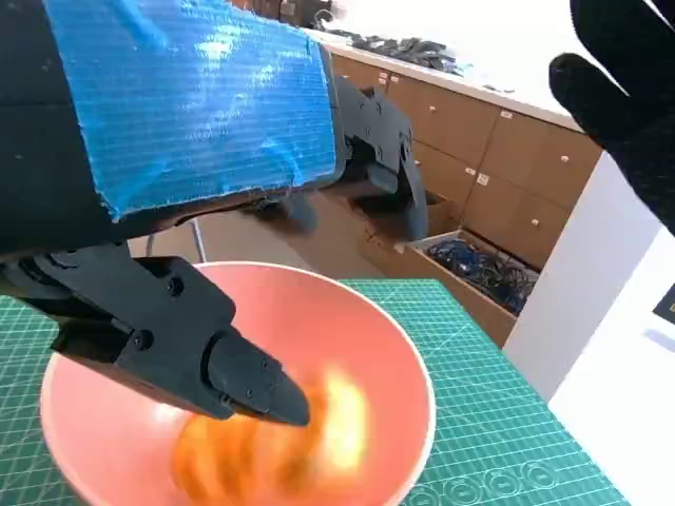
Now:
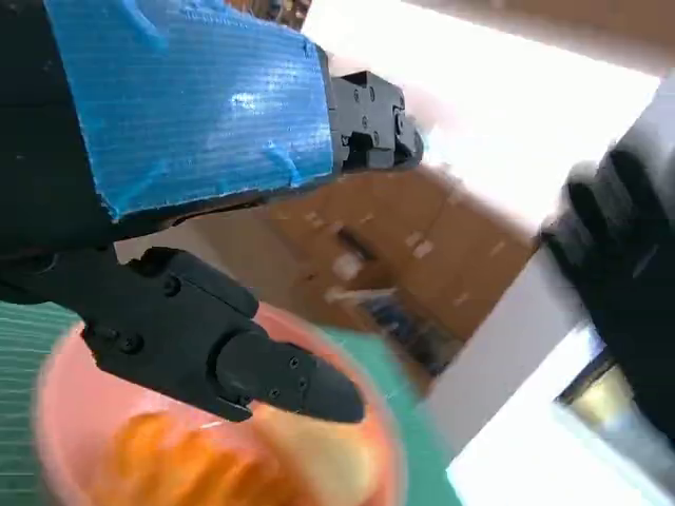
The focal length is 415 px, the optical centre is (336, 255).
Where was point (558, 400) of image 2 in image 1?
[658, 311]
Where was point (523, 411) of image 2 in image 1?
[618, 330]
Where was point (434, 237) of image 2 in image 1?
[488, 168]
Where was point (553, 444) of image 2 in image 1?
[661, 359]
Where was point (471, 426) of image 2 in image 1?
[562, 354]
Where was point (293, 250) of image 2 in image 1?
[349, 213]
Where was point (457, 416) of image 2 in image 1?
[544, 347]
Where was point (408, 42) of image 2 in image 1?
out of view
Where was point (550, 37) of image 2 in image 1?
out of view
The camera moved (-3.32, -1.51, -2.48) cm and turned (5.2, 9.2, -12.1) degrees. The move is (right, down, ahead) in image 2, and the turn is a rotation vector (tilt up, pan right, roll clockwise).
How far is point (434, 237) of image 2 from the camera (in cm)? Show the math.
In image 1: (488, 168)
Lens distortion: small
Corrected for the turn = (488, 168) rotated by (-5.2, -9.2, 12.1) degrees = (425, 234)
Shift in x = 425 - 434 = -9 px, too small to triangulate
Estimated depth: about 179.7 cm
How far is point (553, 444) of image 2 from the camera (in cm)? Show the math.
In image 1: (661, 359)
Lens distortion: small
Corrected for the turn = (661, 359) rotated by (-5.2, -9.2, 12.1) degrees = (544, 443)
Shift in x = 544 - 553 = -9 px, too small to triangulate
Estimated depth: about 95.6 cm
